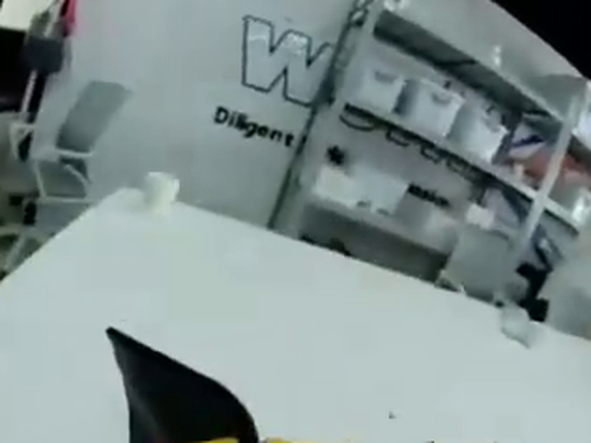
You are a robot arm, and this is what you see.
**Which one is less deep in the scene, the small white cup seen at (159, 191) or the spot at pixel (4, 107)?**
The small white cup seen at (159, 191) is nearer the lens.

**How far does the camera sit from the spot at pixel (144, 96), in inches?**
88.2 in.

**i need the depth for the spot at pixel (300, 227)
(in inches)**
Its depth is about 103.5 in.

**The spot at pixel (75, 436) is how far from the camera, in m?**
It's about 0.240 m away.

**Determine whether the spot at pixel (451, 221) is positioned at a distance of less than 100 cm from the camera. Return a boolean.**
False

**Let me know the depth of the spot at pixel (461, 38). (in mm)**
It's roughly 2501 mm from the lens.

